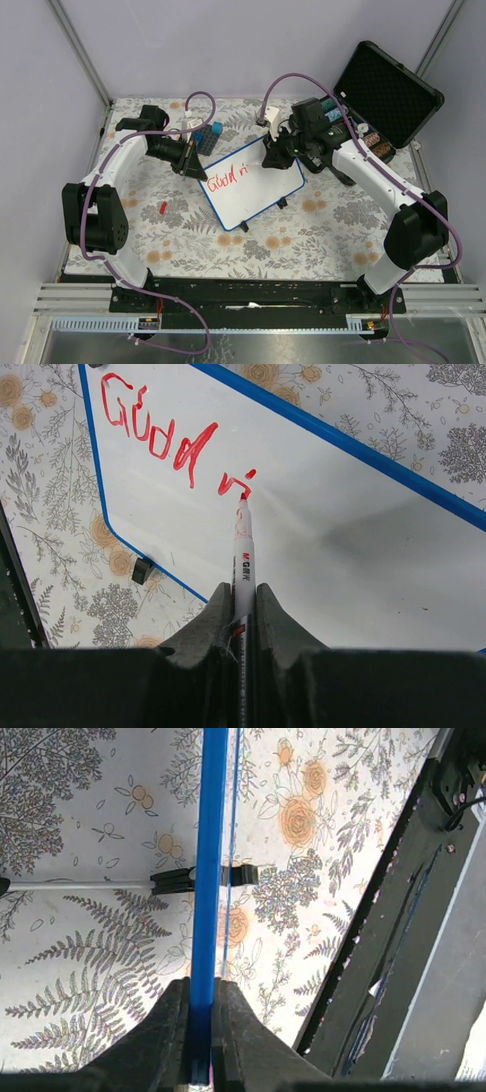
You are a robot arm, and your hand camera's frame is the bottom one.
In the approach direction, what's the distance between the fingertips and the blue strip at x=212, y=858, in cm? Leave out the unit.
0.6
